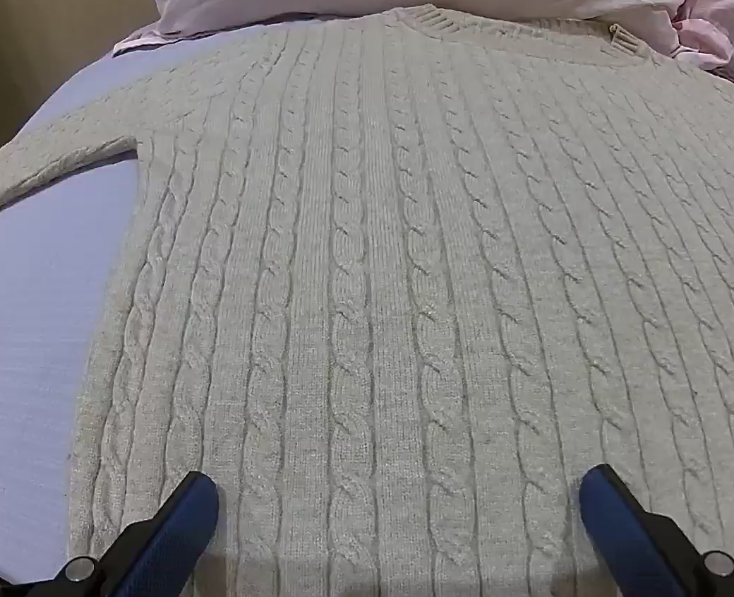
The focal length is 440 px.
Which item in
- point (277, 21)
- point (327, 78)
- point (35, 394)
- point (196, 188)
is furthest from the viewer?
point (277, 21)

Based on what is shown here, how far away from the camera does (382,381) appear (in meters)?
0.125

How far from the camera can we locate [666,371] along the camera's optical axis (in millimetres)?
118

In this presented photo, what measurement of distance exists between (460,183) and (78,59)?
723 mm

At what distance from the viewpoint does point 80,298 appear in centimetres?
16.1

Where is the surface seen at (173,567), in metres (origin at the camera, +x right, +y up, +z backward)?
(-0.045, -0.058, -0.076)

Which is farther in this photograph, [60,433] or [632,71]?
[632,71]

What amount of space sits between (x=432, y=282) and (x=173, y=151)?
167 millimetres

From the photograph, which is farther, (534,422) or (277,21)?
(277,21)

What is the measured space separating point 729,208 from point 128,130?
0.361 metres

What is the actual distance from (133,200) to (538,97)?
0.229 meters

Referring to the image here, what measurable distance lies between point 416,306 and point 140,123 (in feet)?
0.771

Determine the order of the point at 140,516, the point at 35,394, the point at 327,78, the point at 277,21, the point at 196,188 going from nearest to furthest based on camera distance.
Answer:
the point at 140,516
the point at 35,394
the point at 196,188
the point at 327,78
the point at 277,21

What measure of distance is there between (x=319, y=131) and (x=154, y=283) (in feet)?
0.369

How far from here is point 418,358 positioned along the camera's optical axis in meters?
0.129

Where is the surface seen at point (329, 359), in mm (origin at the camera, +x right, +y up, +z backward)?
(-11, -18, -131)

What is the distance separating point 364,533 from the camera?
3.90 inches

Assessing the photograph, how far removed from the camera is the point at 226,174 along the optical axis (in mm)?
195

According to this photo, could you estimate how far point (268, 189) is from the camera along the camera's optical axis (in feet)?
0.608

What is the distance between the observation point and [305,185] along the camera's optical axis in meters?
0.185

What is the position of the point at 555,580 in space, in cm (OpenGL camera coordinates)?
(4.8, -7.1, -8.6)

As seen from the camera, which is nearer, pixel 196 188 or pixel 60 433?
pixel 60 433

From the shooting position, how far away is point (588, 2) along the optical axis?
0.269 meters
